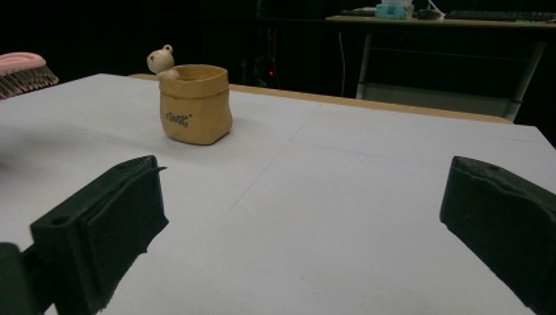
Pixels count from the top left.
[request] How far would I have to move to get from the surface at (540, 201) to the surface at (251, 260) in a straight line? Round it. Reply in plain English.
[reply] A straight line from the surface at (540, 201) to the surface at (251, 260) would be 16 cm long.
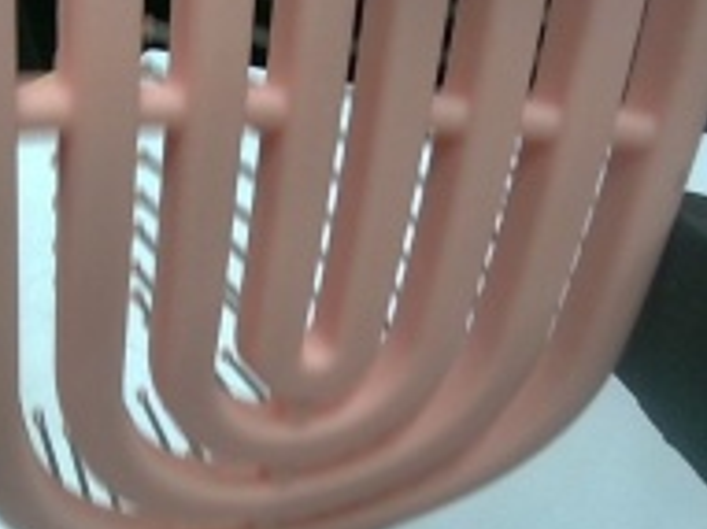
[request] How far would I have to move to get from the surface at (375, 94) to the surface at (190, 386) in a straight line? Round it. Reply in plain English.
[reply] A straight line from the surface at (375, 94) to the surface at (190, 386) would be 3 cm long.
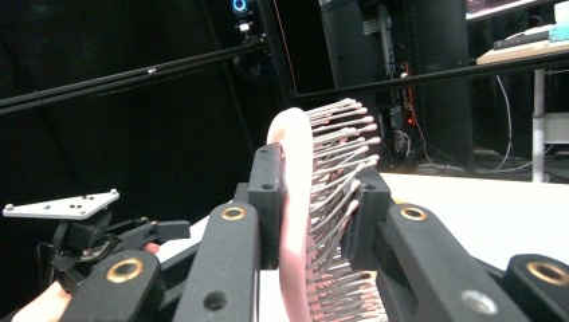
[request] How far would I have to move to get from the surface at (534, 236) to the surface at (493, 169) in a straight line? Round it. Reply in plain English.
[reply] A straight line from the surface at (534, 236) to the surface at (493, 169) would be 165 cm long.
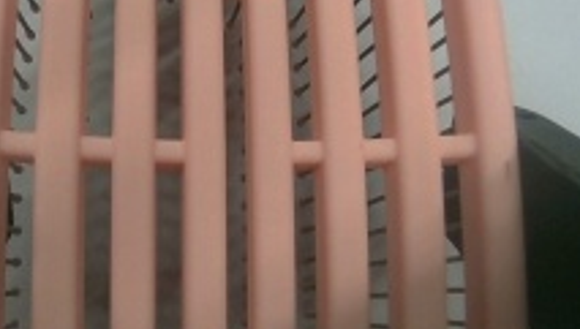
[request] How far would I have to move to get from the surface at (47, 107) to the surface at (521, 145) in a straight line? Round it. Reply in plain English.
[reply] A straight line from the surface at (47, 107) to the surface at (521, 145) would be 6 cm long.
